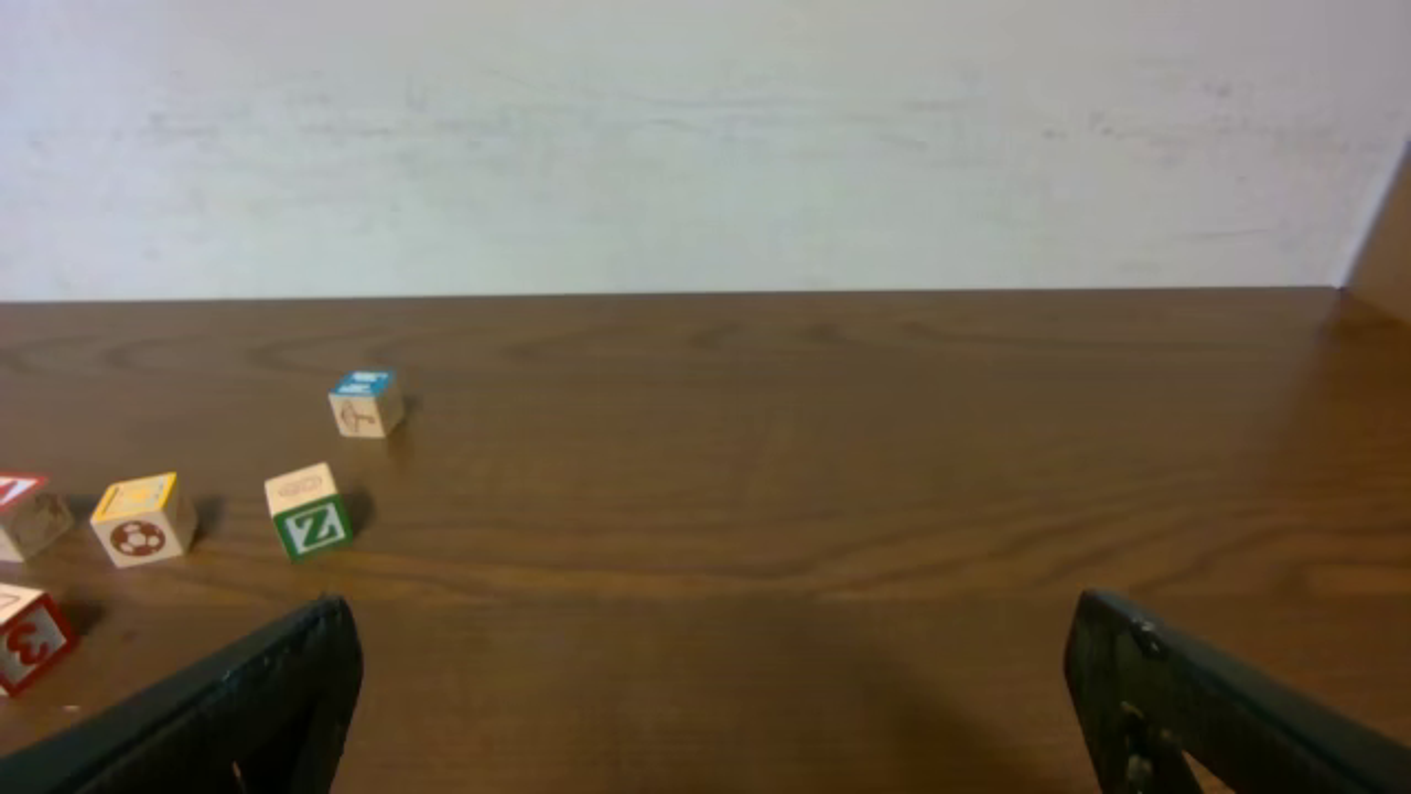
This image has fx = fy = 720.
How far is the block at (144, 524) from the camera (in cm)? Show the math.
True size ≈ 4.1 cm
Endpoints: (134, 479), (152, 561)
Size in the image = √((152 − 134)² + (561 − 479)²) = 84 px
Distance from the camera = focal length × true size / size in the image = 720 × 4.1 / 84 = 35.1 cm
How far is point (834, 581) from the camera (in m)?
0.329
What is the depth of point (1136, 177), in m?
0.563
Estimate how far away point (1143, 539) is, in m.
0.347
